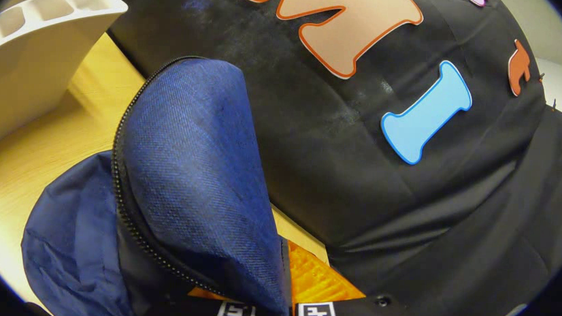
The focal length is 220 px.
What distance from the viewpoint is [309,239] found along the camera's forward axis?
1.735 feet

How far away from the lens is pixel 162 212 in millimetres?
70

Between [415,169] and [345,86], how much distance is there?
0.278m

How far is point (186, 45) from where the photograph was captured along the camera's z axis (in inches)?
14.58

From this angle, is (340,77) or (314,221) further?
(314,221)

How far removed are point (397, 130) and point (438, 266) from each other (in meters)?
0.542

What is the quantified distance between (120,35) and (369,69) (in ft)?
2.047

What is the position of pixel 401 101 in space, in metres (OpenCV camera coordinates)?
(0.255, -0.134, 0.395)

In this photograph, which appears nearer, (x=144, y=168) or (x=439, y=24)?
(x=144, y=168)

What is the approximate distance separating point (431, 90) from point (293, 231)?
500 millimetres

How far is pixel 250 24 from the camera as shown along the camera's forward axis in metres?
0.348

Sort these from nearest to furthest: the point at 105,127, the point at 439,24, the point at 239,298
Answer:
the point at 239,298 → the point at 105,127 → the point at 439,24

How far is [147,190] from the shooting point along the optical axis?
2.82 inches

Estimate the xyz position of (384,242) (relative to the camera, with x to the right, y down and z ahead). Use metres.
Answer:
(0.296, 0.281, 0.534)

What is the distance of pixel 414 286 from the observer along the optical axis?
492 millimetres

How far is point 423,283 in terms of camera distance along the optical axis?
0.476 meters

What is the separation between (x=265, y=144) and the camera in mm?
445

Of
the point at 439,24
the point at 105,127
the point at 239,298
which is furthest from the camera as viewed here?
the point at 439,24

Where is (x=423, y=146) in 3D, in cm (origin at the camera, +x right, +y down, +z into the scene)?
(33.0, -2.8, 42.5)

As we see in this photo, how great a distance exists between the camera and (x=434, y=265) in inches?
19.47

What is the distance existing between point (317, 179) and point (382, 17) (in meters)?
0.424

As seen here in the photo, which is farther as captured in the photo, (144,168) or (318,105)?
(318,105)
